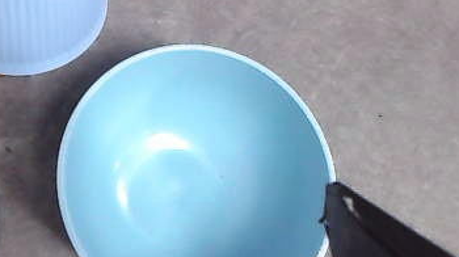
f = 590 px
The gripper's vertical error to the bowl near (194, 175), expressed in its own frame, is 9.1 cm down.
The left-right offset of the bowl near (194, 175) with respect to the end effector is 1.6 cm to the right.
